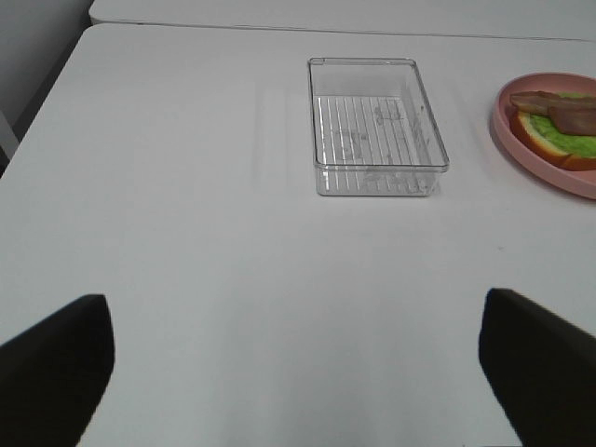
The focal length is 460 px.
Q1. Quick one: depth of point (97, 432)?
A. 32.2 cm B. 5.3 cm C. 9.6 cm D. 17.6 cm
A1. A. 32.2 cm

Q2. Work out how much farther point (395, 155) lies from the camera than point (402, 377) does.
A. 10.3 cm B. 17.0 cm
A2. B. 17.0 cm

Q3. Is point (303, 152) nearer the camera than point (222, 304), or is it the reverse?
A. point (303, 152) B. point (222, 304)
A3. B. point (222, 304)

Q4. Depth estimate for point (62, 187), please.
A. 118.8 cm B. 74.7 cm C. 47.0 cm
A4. C. 47.0 cm

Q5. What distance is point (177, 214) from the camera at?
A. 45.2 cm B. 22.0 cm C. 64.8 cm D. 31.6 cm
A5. A. 45.2 cm

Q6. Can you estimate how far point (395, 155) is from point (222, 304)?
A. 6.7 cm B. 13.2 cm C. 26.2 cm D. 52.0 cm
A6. C. 26.2 cm

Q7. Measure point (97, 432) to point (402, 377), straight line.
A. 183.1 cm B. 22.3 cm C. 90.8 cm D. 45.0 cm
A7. B. 22.3 cm

